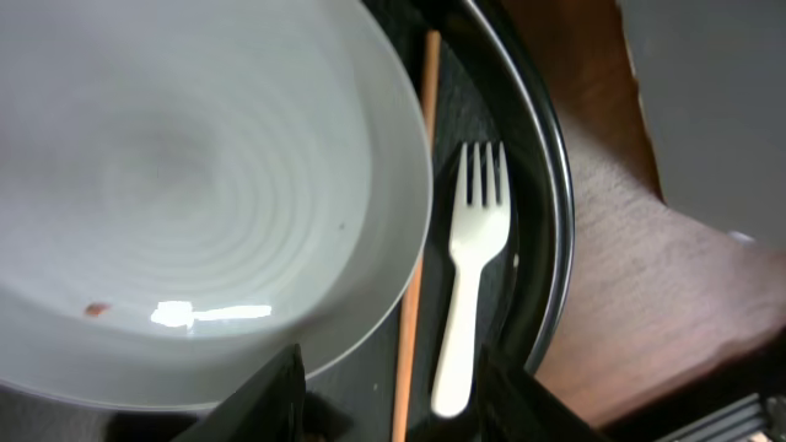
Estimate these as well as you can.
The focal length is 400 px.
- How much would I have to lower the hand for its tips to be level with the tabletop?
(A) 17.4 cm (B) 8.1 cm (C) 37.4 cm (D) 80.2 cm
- B
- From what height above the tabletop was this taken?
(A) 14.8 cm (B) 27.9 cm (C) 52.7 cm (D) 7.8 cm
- A
